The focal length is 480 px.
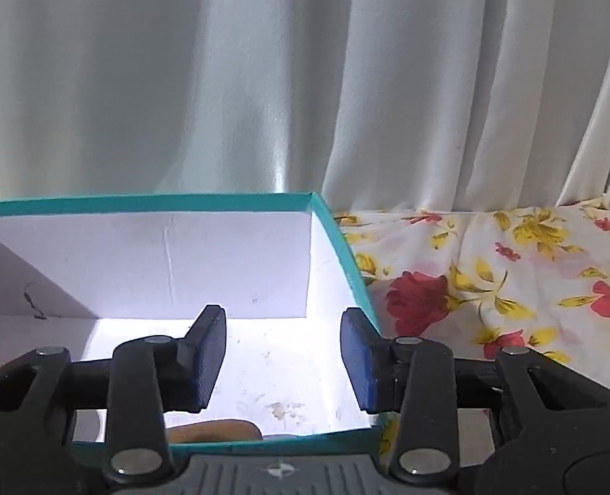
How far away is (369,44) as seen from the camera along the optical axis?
428 millimetres

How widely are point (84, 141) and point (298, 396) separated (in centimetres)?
31.0

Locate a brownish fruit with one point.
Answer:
(218,432)

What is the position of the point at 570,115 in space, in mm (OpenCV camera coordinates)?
(324, -151, 514)

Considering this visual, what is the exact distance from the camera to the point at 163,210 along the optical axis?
334mm

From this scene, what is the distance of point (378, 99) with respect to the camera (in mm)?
460

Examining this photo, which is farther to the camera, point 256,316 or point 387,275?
point 387,275

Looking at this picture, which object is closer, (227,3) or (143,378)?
(143,378)

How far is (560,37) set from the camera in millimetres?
454

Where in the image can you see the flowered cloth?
(603, 317)

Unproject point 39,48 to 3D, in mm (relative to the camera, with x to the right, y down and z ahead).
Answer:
(-237, -173, 363)

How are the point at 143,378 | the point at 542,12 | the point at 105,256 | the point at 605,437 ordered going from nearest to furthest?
1. the point at 605,437
2. the point at 143,378
3. the point at 105,256
4. the point at 542,12

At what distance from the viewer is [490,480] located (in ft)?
0.178

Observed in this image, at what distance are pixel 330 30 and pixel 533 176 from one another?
1.029 ft

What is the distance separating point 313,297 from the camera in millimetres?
364

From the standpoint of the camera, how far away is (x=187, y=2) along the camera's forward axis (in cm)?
38.7

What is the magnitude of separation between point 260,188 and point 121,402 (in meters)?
0.433

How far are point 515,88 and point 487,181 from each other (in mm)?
114

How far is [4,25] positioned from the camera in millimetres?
335
